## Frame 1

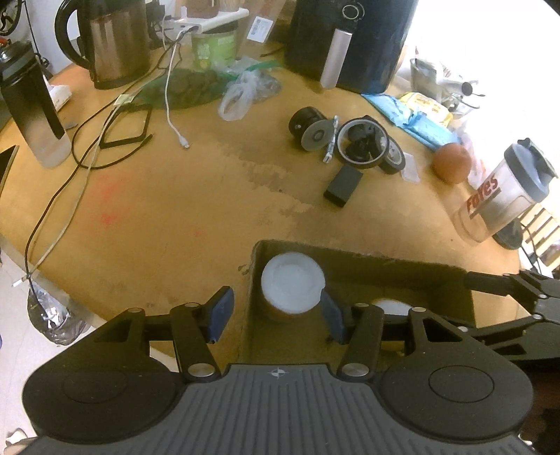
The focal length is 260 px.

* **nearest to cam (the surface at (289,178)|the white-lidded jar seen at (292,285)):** white-lidded jar seen at (292,285)
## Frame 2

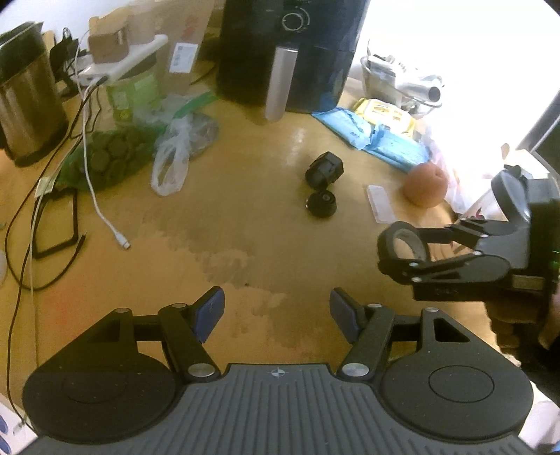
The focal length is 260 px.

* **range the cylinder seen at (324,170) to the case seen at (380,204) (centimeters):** 10.6
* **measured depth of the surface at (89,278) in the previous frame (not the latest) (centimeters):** 24.4
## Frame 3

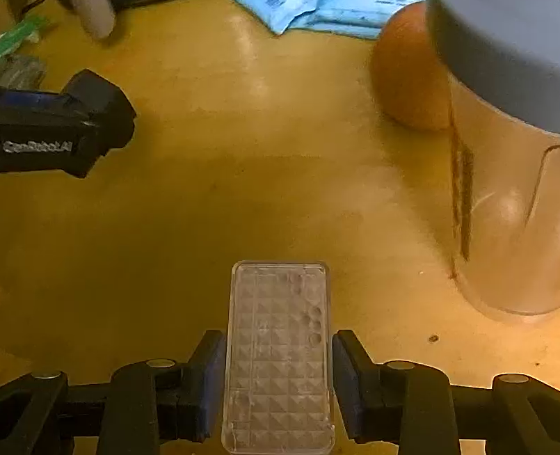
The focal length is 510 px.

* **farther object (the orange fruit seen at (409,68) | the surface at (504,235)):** orange fruit seen at (409,68)
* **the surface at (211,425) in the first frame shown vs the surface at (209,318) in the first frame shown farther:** surface at (209,318) in the first frame shown
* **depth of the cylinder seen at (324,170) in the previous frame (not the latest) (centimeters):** 34.7
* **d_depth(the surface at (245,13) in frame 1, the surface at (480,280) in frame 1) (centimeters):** 21.1
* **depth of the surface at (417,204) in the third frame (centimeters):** 28.4
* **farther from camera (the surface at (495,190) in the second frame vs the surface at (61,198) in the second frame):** surface at (61,198) in the second frame
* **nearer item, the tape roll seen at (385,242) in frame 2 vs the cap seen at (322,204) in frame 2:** tape roll
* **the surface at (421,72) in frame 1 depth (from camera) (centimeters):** 45.6
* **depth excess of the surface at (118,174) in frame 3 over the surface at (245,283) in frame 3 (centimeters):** 21.2
